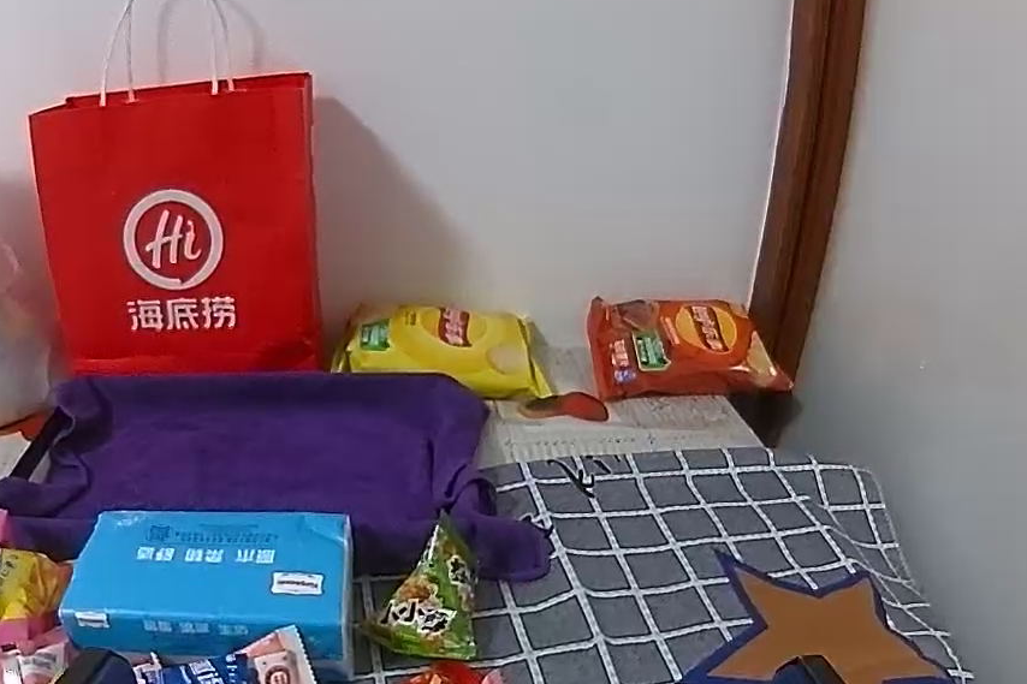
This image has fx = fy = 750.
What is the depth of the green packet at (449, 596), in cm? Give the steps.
True size ≈ 6.4 cm
Edge pixels: (408, 655), (475, 562)
Size in pixels = √((475 − 408)² + (655 − 562)²) = 115 px
Depth = focal length × true size ÷ size in pixels = 750 × 6.4 ÷ 115 = 41.7 cm
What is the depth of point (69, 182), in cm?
50.4
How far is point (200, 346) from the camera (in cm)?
59.6
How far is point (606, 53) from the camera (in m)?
0.603
